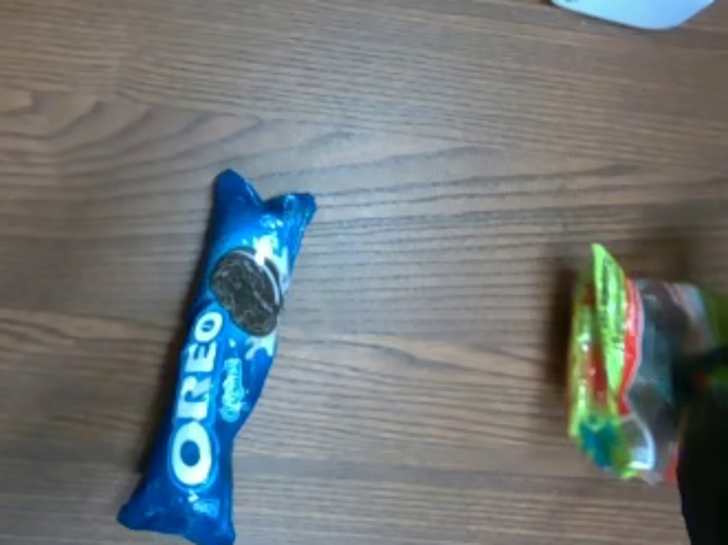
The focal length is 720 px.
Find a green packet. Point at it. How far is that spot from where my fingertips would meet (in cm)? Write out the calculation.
Where the fingertips would meet: at (286, 424), depth ~ 9.5 cm
Green packet: at (649, 321), depth ~ 39.1 cm
Ahead = object depth - fingertip depth = 39.1 - 9.5 = 29.6 cm
Right of the fingertips ~ 19.7 cm
Down from the fingertips ~ 4.9 cm
Distance = sqrt(ahead**2 + right**2 + down**2) = sqrt(29.6**2 + 19.7**2 + 4.9**2) = 35.9 cm
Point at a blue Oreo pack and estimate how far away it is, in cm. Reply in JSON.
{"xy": [181, 502], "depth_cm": 35.9}
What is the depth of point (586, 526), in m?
0.428
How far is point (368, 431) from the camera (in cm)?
41.7
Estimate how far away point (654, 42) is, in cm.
46.7
